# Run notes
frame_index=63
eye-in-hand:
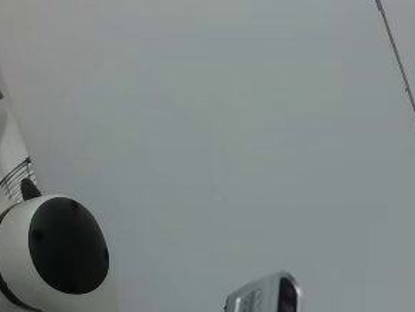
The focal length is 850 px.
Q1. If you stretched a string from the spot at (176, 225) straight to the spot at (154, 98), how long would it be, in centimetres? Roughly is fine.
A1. 14 cm

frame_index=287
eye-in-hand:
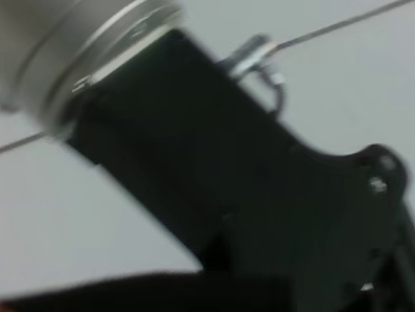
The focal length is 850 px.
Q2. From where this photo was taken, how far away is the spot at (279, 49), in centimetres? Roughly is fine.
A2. 67 cm

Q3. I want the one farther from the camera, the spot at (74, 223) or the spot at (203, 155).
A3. the spot at (74, 223)

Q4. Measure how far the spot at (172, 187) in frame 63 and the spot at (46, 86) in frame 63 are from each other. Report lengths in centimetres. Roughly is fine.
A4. 18 cm

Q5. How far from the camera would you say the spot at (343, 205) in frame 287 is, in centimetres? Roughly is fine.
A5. 24 cm

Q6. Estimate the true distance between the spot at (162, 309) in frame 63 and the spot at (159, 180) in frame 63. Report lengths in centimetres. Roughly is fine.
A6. 14 cm

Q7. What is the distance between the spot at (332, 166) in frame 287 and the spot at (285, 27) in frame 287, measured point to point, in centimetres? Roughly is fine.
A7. 43 cm

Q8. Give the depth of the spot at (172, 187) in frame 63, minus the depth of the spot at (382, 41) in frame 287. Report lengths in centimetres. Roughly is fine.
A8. 23 cm

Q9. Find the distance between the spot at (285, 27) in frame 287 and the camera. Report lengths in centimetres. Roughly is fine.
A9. 67 cm

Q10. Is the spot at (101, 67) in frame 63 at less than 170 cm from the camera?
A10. yes

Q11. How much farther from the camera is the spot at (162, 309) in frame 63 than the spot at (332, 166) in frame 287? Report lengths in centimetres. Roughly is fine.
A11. 67 cm

